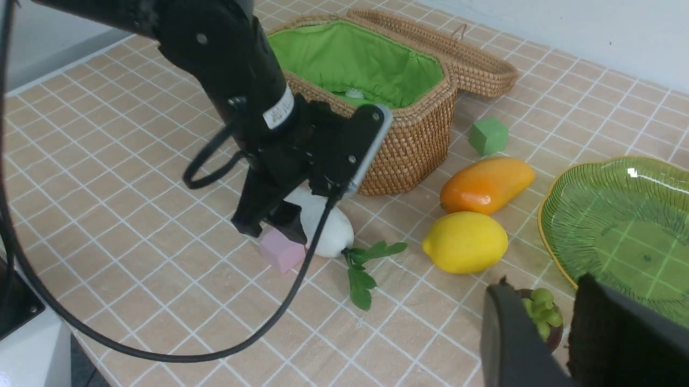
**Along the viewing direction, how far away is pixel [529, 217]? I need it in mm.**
It's about 593 millimetres away.

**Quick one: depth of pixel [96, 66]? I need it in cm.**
About 86.8 centimetres.

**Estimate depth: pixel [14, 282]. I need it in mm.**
About 510 millimetres from the camera.

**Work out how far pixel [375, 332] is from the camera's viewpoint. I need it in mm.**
It's 495 millimetres away.

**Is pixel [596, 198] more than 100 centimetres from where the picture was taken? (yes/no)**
no

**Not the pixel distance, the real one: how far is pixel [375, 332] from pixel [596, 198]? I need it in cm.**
I get 31.8 centimetres.

